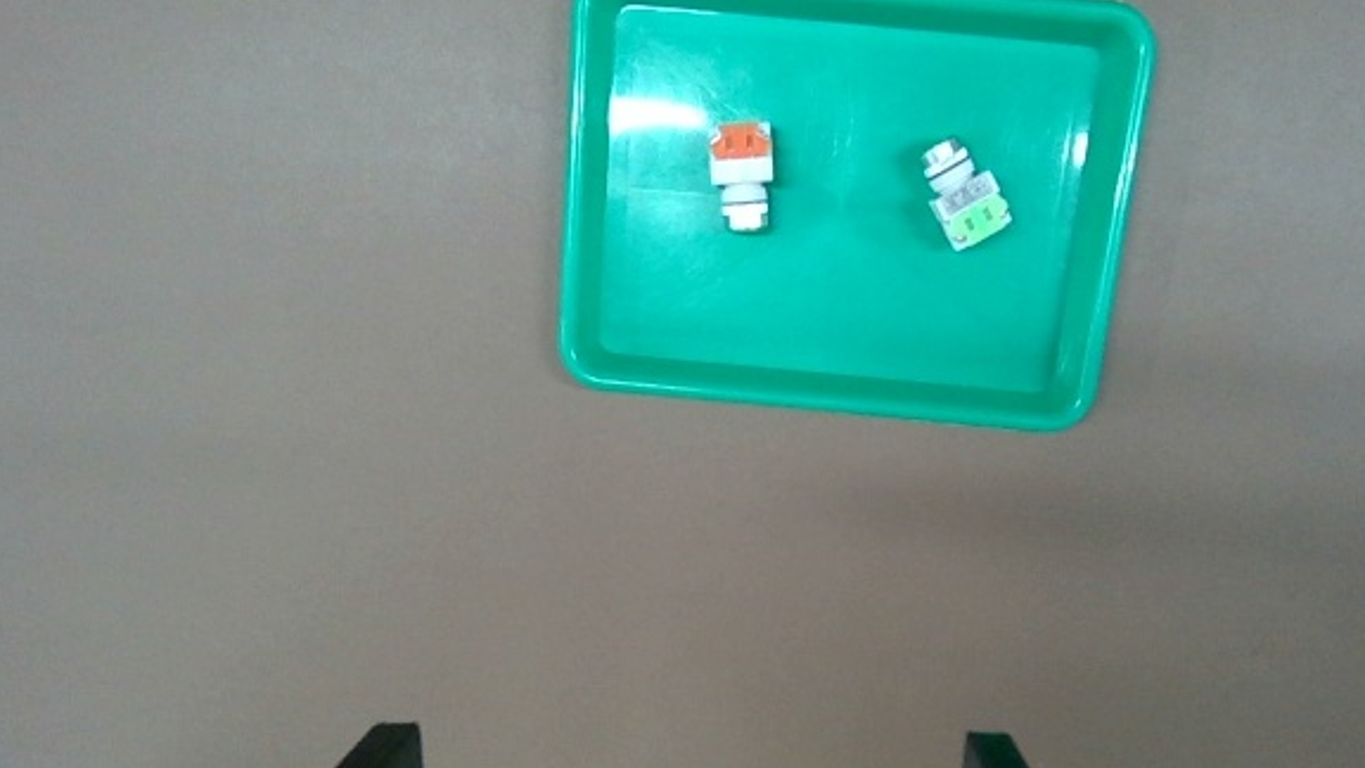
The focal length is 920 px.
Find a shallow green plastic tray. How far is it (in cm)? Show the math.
Position in the image: (847, 309)
Opposite edges: (569, 170), (1123, 220)
Apparent size = sqrt((1123 - 569)^2 + (220 - 170)^2) = 556 px
Actual size: about 33.5 cm
Distance = focal length * actual size / apparent size = 920 * 33.5 / 556 = 55.4 cm
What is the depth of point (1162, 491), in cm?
61.3
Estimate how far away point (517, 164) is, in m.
0.575
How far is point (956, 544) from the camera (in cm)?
62.6
